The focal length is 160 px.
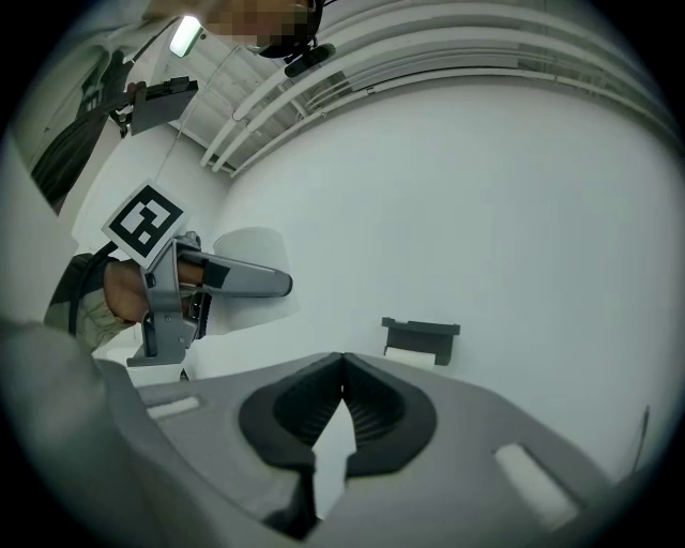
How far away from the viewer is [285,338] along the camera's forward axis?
2.007 feet

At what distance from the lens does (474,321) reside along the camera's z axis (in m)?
0.333

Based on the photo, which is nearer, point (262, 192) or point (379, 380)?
point (379, 380)

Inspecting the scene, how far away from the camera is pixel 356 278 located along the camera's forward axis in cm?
53.0

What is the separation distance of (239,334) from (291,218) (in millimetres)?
694

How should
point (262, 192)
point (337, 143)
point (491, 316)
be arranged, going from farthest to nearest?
point (262, 192) > point (337, 143) > point (491, 316)

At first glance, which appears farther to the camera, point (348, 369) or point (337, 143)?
point (337, 143)

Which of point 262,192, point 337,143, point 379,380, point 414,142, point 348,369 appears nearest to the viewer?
point 379,380

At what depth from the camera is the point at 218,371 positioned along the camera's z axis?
0.811m

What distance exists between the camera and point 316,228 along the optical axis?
0.684 metres

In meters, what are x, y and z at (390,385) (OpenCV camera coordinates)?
(0.021, 0.052, 0.063)

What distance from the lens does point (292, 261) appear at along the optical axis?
27.81 inches

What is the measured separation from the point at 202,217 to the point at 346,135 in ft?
6.162

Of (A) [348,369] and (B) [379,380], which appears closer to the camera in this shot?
(B) [379,380]

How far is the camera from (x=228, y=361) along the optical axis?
2.531ft

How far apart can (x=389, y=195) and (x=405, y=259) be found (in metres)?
0.258

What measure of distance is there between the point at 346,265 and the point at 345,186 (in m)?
0.373

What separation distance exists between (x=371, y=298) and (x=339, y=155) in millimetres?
760

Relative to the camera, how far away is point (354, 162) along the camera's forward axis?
2.248ft

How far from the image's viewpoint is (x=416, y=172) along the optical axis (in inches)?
20.26

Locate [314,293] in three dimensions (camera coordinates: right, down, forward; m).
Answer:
(-0.111, 0.083, 0.600)

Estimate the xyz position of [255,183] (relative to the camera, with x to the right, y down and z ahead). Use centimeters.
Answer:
(-80.3, -80.4, 125.8)

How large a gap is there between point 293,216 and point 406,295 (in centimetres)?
66.3
